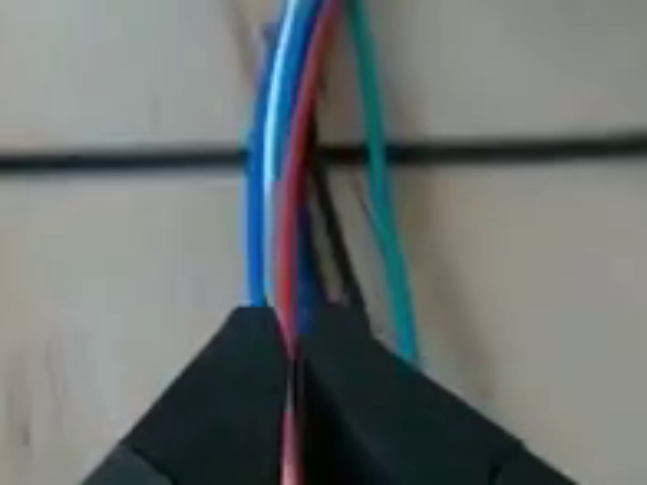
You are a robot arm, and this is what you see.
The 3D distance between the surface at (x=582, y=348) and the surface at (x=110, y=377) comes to 6.9 centimetres.
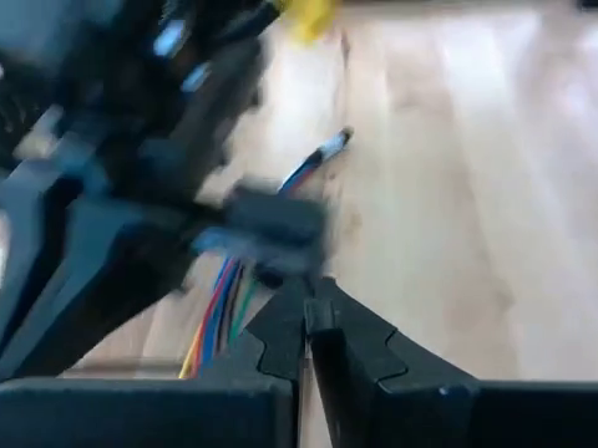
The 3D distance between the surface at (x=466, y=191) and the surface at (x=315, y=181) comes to 9.2 centimetres.
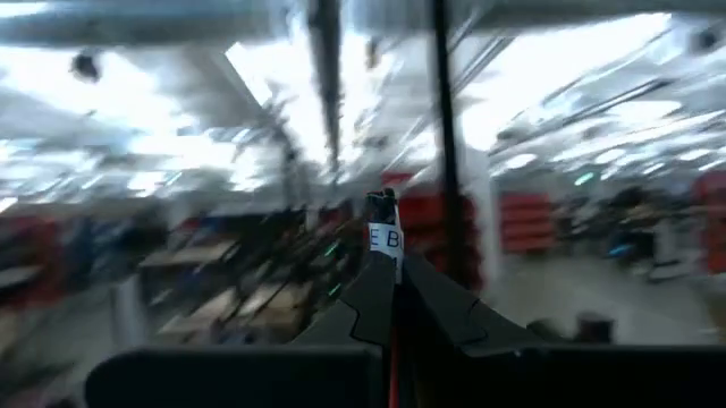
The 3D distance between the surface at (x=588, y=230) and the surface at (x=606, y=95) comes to 147.5 centimetres.
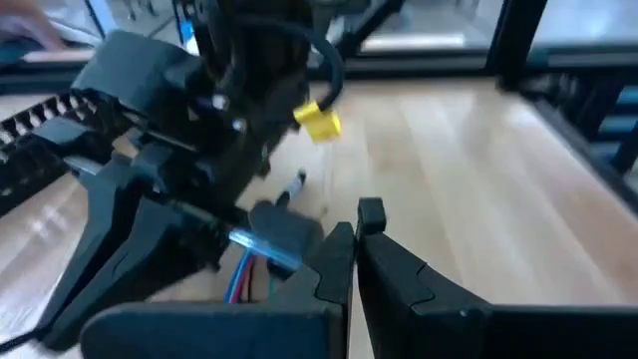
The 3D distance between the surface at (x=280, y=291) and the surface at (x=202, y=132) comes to 11.6 centimetres.
